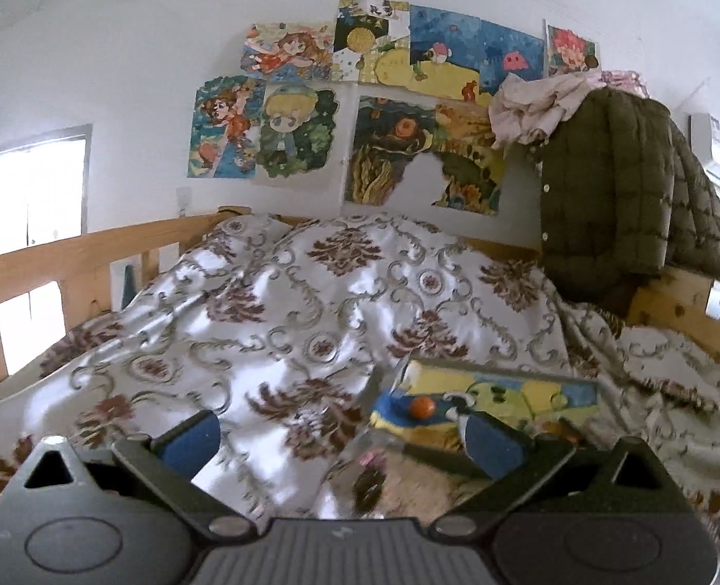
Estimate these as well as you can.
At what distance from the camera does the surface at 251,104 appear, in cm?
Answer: Around 116.5 cm
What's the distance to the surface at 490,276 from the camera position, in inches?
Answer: Around 33.7 in
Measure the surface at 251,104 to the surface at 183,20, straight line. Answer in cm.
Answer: Around 49.6 cm
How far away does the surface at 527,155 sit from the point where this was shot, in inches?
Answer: Around 46.9 in
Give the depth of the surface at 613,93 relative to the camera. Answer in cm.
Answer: Around 80.3 cm
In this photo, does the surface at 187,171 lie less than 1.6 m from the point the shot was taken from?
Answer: Yes
